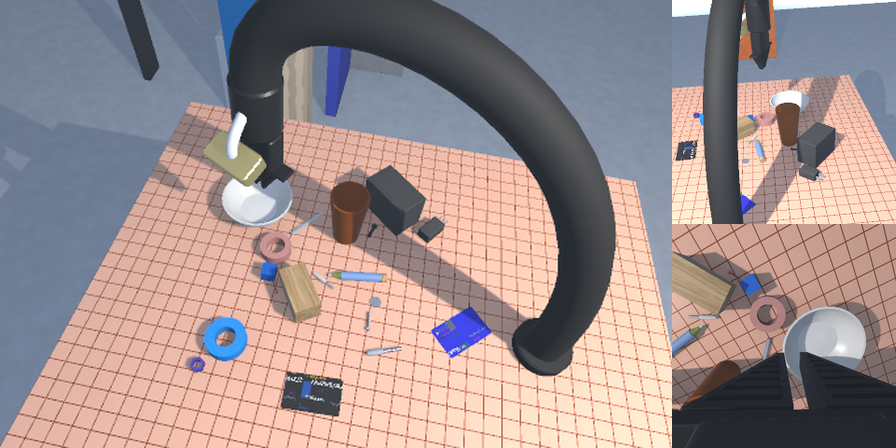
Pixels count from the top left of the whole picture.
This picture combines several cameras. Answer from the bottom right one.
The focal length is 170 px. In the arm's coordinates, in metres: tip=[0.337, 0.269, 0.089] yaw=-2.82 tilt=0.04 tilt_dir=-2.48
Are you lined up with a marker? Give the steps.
Marker: pixel (677, 344)
Where the gripper would land: (776, 311)
Gap right in the picture ~ -0.160 m
Gap up in the picture ~ -0.046 m
Picture right, in the arm's axes = (cos(yaw), sin(yaw)) = (cos(-2.82), sin(-2.82)) = (-0.949, -0.316)
Picture up, in the arm's axes = (-sin(yaw), cos(yaw)) = (0.316, -0.949)
Move = gap right * picture right + gap up * picture up = -0.160 * (-0.949, -0.316) + (-0.046) * (0.316, -0.949) = (0.137, 0.094) m
New position = tip + move = (0.337, 0.269) + (0.137, 0.094) = (0.474, 0.363) m
Length of the move = sqrt(0.137**2 + 0.094**2) = 0.166 m
Lined up (within 0.02 m)? 0.166 >= 0.02, so no
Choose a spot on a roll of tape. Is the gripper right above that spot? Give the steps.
Roll of tape: pixel (767, 325)
Where the gripper would land: (776, 311)
Gap right in the picture ~ -0.015 m
Gap up in the picture ~ -0.018 m
Picture right, in the arm's axes = (cos(yaw), sin(yaw)) = (cos(-2.82), sin(-2.82)) = (-0.949, -0.316)
Picture up, in the arm's axes = (-sin(yaw), cos(yaw)) = (0.316, -0.949)
Move = gap right * picture right + gap up * picture up = -0.015 * (-0.949, -0.316) + (-0.018) * (0.316, -0.949) = (0.009, 0.022) m
New position = tip + move = (0.337, 0.269) + (0.009, 0.022) = (0.346, 0.291) m
Length of the move = sqrt(0.009**2 + 0.022**2) = 0.024 m
Lined up (within 0.02 m)? 0.024 >= 0.02, so no
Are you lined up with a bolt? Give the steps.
Bolt: pixel (733, 274)
Where the gripper would land: (776, 311)
Gap right in the picture ~ -0.063 m
Gap up in the picture ~ 0.057 m
Picture right, in the arm's axes = (cos(yaw), sin(yaw)) = (cos(-2.82), sin(-2.82)) = (-0.949, -0.316)
Picture up, in the arm's axes = (-sin(yaw), cos(yaw)) = (0.316, -0.949)
Move = gap right * picture right + gap up * picture up = -0.063 * (-0.949, -0.316) + 0.057 * (0.316, -0.949) = (0.078, -0.034) m
New position = tip + move = (0.337, 0.269) + (0.078, -0.034) = (0.415, 0.235) m
Length of the move = sqrt(0.078**2 + (-0.034)**2) = 0.085 m
Lined up (within 0.02 m)? 0.085 >= 0.02, so no
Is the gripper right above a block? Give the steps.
Block: pixel (750, 284)
Where the gripper would land: (776, 311)
Gap right in the picture ~ -0.037 m
Gap up in the picture ~ 0.043 m
Picture right, in the arm's axes = (cos(yaw), sin(yaw)) = (cos(-2.82), sin(-2.82)) = (-0.949, -0.316)
Picture up, in the arm's axes = (-sin(yaw), cos(yaw)) = (0.316, -0.949)
Move = gap right * picture right + gap up * picture up = -0.037 * (-0.949, -0.316) + 0.043 * (0.316, -0.949) = (0.049, -0.029) m
New position = tip + move = (0.337, 0.269) + (0.049, -0.029) = (0.386, 0.240) m
Length of the move = sqrt(0.049**2 + (-0.029)**2) = 0.057 m
Lined up (within 0.02 m)? 0.057 >= 0.02, so no
